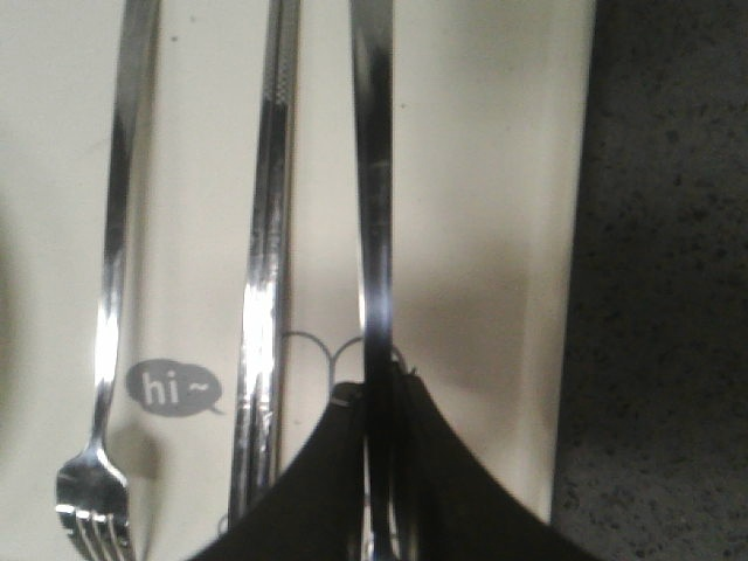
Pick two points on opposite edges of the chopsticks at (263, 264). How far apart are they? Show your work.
Physical size ≈ 1.2 cm
Edges: (248, 263), (289, 266)
Size in the image = sqrt((289 - 248)^2 + (266 - 263)^2) = 41 px
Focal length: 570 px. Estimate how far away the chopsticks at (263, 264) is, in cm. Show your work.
Distance from the camera = focal length * physical size / size in the image = 570 * 1.2 / 41 = 16.7 cm
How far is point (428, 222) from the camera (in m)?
0.160
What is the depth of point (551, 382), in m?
0.153
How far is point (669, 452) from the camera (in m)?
0.157
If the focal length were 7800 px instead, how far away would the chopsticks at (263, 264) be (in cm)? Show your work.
Distance from the camera = focal length * physical size / size in the image = 7800 * 1.2 / 41 = 228.3 cm
